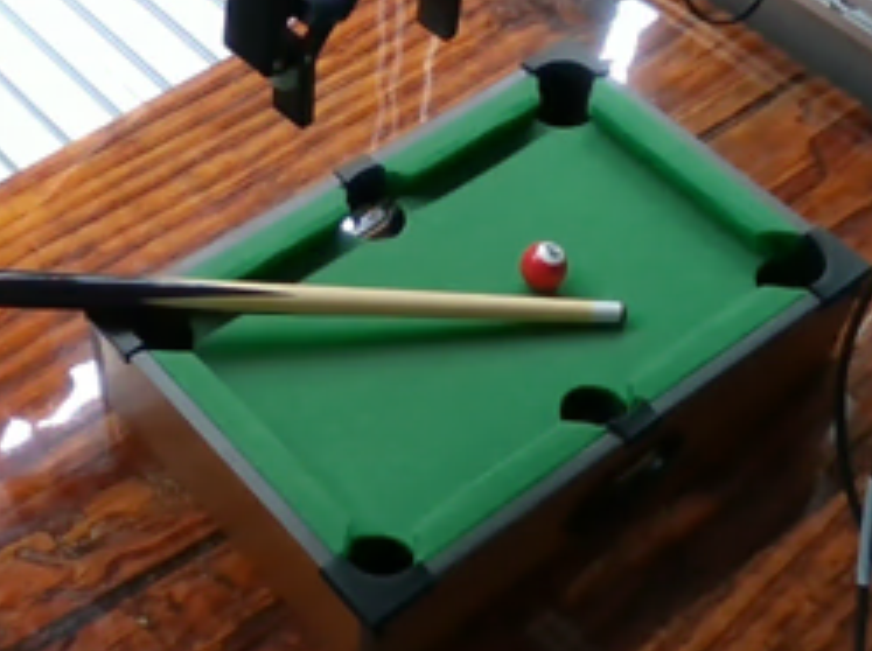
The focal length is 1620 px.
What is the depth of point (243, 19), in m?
0.67
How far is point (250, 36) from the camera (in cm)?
66.9
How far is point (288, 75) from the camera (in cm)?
69.4
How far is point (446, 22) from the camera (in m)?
0.75
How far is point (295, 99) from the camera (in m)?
0.71
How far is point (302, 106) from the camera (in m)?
0.71
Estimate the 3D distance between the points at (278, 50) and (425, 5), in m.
0.12
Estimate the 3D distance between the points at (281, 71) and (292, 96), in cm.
1.6
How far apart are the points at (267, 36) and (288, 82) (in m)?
0.04
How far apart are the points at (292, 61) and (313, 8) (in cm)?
2.7
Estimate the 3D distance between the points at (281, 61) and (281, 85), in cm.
1.4
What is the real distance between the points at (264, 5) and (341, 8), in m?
0.04
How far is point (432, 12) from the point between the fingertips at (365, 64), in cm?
4.4
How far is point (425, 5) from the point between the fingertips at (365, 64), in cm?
4.5
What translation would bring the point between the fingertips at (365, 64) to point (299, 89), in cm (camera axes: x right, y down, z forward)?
-3.0, 1.8, -3.9
